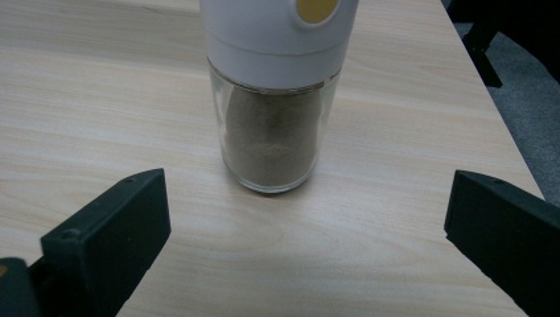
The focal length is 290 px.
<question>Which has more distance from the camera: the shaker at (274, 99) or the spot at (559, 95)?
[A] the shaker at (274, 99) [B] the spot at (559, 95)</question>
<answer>[B]</answer>
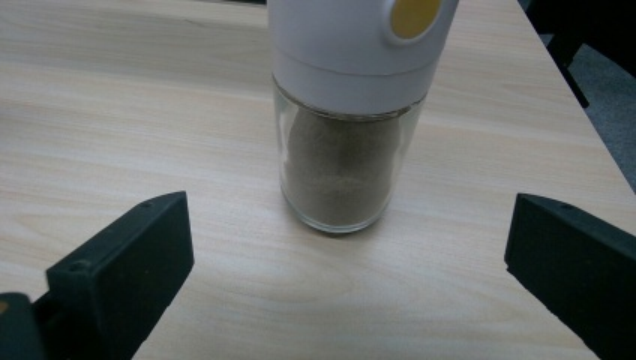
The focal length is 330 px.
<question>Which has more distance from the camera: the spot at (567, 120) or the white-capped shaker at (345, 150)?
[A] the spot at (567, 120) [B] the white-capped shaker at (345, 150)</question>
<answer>[A]</answer>
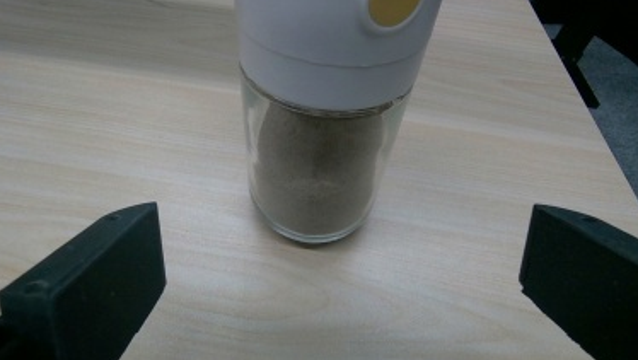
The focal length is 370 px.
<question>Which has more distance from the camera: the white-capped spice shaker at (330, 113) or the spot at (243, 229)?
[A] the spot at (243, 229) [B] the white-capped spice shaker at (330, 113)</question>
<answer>[A]</answer>
